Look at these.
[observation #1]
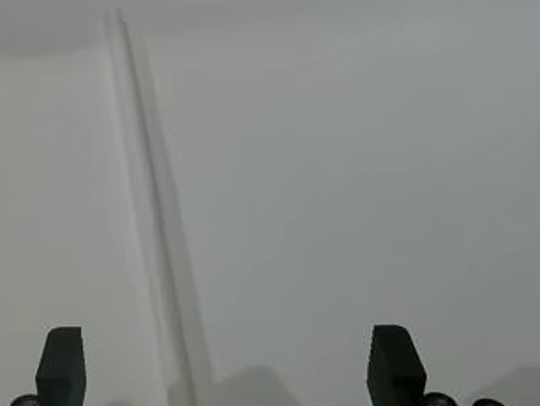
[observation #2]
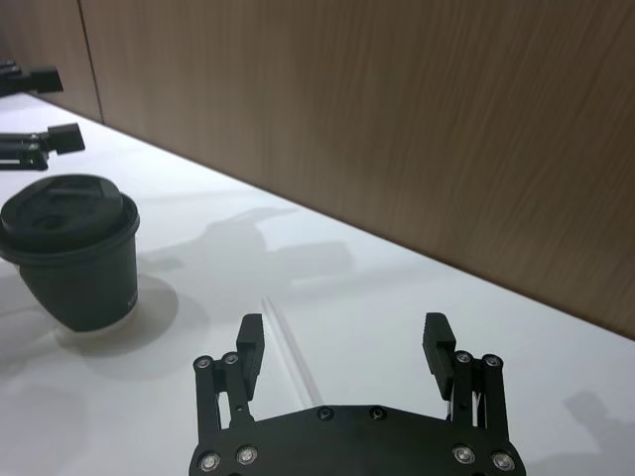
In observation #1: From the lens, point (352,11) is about 31cm away.
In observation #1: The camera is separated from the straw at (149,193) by 24cm.
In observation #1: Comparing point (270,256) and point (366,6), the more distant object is point (366,6).
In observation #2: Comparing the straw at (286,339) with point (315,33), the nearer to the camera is the straw at (286,339).
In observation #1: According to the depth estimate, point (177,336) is 21cm from the camera.
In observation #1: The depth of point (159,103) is 27cm.
